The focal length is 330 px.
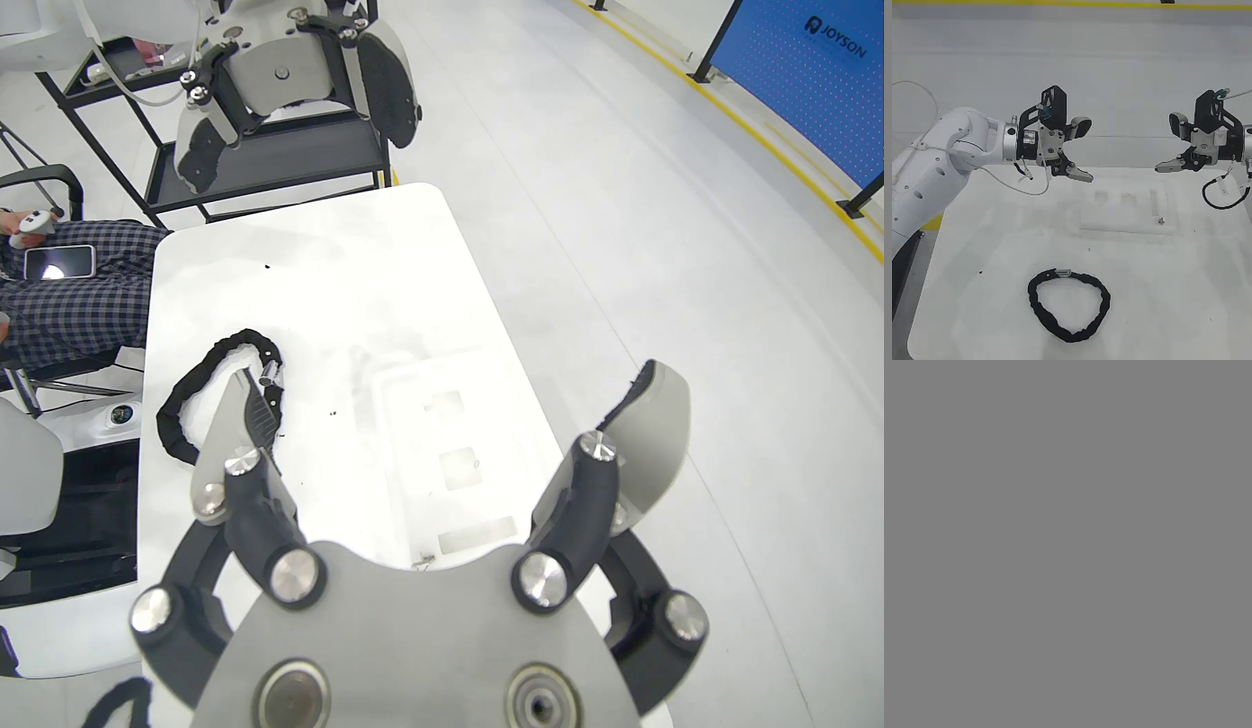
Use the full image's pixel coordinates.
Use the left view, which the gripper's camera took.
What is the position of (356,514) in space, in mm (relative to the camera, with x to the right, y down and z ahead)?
(-101, 225, 440)

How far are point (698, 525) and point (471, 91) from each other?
2.401 m

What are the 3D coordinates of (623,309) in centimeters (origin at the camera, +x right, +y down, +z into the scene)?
(75.8, -15.6, 126.8)

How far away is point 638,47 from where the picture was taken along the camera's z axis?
2.402 meters

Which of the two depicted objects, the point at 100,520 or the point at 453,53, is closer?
the point at 100,520

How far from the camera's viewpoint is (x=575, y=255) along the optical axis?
54.31 inches

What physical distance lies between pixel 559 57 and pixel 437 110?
47.03 inches

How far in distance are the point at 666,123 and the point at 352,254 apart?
7.759 feet

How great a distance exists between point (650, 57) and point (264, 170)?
3.048 meters

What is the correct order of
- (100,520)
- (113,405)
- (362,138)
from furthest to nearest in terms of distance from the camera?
1. (362,138)
2. (113,405)
3. (100,520)

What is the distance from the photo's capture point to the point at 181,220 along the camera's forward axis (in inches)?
56.92

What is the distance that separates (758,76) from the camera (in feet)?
6.030

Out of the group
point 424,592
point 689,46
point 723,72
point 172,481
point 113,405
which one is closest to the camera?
point 424,592

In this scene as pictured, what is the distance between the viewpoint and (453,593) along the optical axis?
0.187ft

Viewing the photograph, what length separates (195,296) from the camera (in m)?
0.590

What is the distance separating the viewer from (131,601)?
0.567 metres

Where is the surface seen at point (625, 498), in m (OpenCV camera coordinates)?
(0.047, 0.036, 0.077)

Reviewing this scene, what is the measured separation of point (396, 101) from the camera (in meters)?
0.183

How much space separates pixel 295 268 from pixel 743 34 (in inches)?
127.35

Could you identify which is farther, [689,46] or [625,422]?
[689,46]

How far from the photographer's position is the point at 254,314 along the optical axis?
57.5 centimetres

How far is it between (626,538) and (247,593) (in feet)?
1.624

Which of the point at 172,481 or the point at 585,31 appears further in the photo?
the point at 585,31
